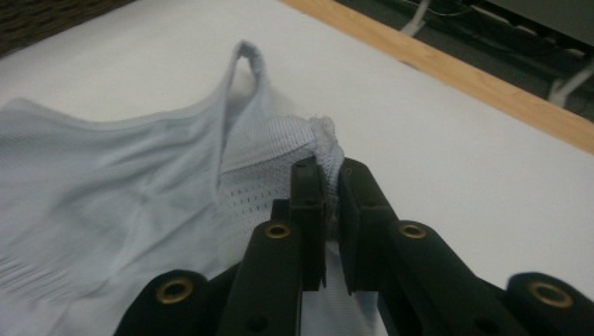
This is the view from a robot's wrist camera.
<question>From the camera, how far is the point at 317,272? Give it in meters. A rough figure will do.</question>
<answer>0.08</answer>
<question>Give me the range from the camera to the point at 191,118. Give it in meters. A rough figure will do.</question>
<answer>0.24</answer>
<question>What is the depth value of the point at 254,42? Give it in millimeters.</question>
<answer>347</answer>
